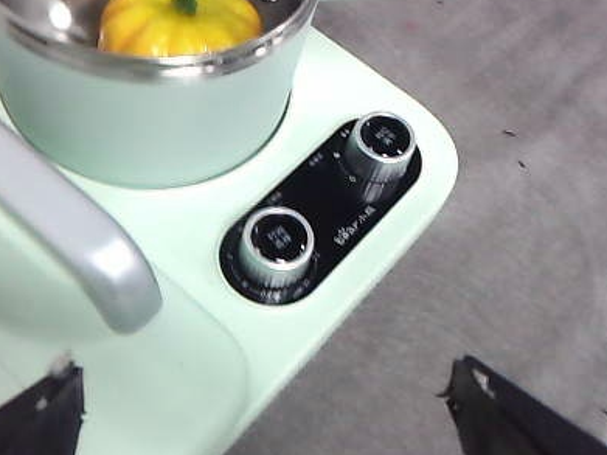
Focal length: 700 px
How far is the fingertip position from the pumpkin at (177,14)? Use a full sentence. Distance from the claw tips to the pumpkin at (177,14) is estimated at 24.2 cm.
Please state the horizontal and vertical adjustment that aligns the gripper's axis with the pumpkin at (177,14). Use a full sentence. The in-plane displacement from the gripper axis to the pumpkin at (177,14) amounts to 4.4 cm left and 4.3 cm up.
